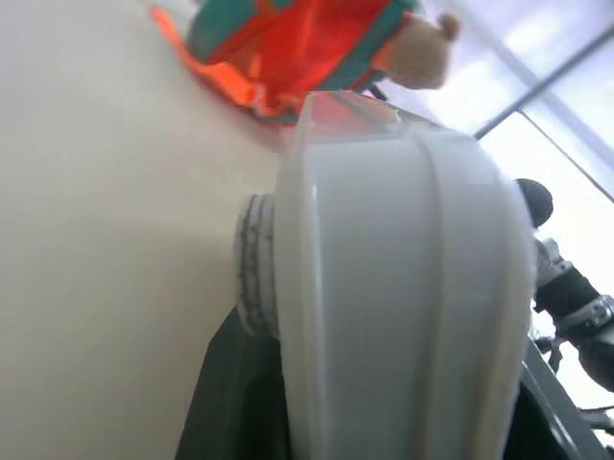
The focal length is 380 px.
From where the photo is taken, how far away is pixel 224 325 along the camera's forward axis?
0.228 ft

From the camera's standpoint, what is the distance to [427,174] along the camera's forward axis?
0.055 meters

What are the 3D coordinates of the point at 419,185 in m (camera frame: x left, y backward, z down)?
(-0.016, -0.054, -0.007)

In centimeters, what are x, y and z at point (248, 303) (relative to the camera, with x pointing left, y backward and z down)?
(0.9, -5.9, 1.1)

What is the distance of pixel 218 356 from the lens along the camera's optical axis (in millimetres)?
63

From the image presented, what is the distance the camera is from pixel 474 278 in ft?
0.165

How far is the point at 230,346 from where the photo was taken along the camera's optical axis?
6.2cm

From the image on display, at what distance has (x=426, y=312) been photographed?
51 millimetres

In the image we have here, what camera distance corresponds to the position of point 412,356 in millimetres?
53

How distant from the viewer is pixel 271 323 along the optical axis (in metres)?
0.060

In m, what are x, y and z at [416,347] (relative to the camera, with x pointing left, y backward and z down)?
(-0.015, -0.053, 0.016)

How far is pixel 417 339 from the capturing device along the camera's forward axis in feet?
0.172
